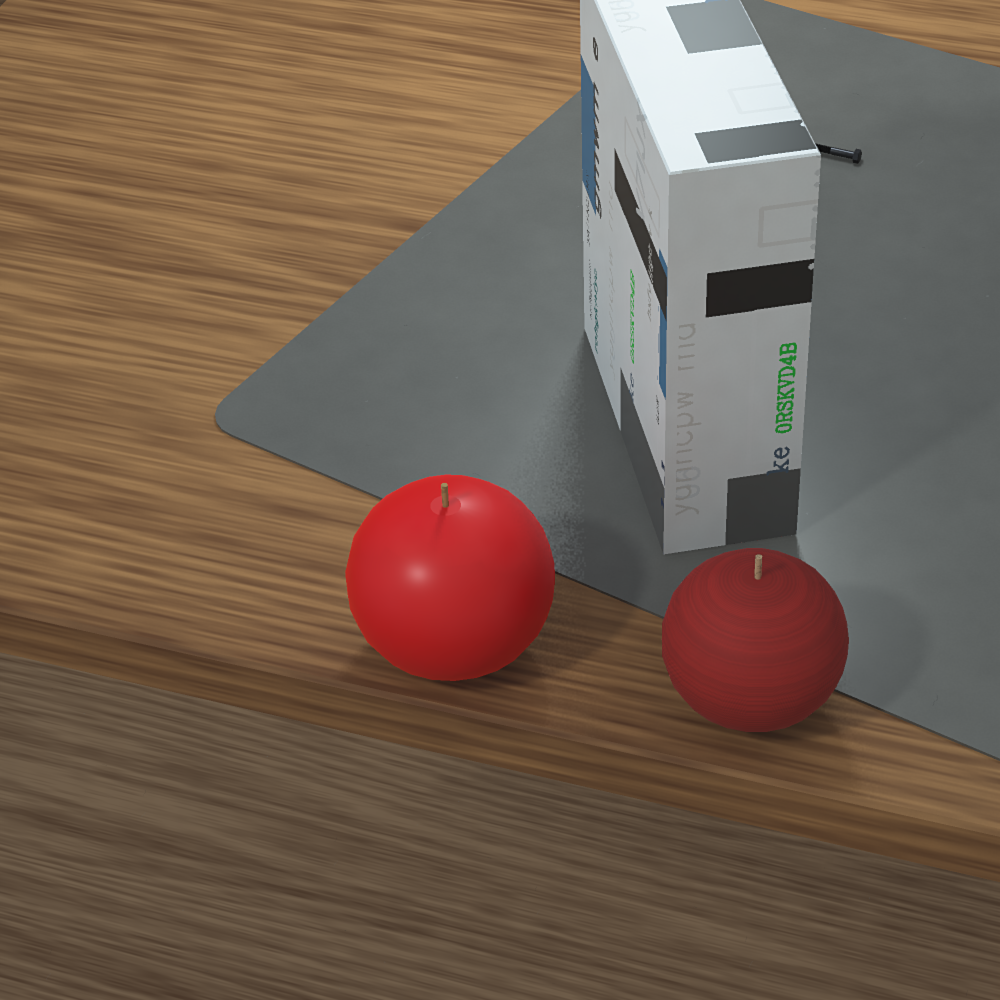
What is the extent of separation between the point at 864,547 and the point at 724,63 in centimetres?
20.9

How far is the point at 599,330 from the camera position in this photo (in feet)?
3.44

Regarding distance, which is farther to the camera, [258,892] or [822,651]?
[258,892]

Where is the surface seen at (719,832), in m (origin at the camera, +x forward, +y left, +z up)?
(2.081, -0.193, -0.292)

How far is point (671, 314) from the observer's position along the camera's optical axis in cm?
89.2

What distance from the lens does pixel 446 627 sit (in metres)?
0.88

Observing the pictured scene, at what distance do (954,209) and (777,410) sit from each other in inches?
10.55

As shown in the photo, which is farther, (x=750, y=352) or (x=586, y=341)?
(x=586, y=341)

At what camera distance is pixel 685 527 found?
0.96 metres

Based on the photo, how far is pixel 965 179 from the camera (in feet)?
3.84

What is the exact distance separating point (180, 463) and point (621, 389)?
0.638 ft

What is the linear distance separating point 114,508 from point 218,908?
3.568 feet

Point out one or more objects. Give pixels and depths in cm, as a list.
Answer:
- bolt (841, 152): 118.5 cm

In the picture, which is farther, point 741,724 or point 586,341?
point 586,341

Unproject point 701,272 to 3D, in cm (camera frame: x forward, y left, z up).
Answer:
(88.1, -7.5, 8.5)

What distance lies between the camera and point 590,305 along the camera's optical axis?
1.06 m

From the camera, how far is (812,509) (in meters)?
0.99

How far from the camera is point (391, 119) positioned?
4.046ft
